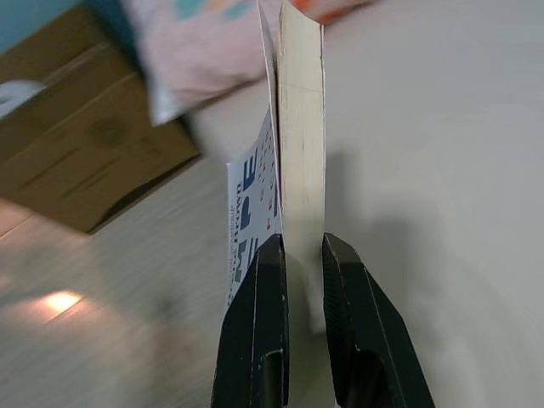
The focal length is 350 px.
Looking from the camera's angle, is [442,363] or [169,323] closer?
[442,363]

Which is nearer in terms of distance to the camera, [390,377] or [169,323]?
[390,377]

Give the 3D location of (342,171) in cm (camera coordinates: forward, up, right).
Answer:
(37.1, 3.1, 7.7)

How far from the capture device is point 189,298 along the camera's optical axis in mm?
869

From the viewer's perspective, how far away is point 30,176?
836mm

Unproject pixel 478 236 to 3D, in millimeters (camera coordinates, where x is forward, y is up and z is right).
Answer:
(299, -32, 180)

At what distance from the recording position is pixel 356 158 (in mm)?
375

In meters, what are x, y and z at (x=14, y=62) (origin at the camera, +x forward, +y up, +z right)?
(0.829, 0.329, -0.616)

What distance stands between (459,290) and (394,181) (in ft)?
0.387

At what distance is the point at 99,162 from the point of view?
2.894ft

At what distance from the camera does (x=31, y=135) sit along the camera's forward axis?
0.785m

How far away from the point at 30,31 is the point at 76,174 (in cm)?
35.2

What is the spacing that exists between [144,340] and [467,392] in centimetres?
79.6

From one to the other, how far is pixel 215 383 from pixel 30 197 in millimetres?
1006

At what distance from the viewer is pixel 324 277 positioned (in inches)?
3.94

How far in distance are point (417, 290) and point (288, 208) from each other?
9.17 inches

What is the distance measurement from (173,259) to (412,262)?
0.761 m

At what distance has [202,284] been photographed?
0.876 metres

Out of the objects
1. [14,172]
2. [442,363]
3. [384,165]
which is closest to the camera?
[442,363]

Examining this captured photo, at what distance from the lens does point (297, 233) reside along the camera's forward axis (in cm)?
10.2

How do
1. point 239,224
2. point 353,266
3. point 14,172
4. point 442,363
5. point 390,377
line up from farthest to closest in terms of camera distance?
point 14,172 → point 442,363 → point 239,224 → point 353,266 → point 390,377

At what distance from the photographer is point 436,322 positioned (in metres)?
0.273

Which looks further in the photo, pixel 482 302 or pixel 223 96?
pixel 223 96
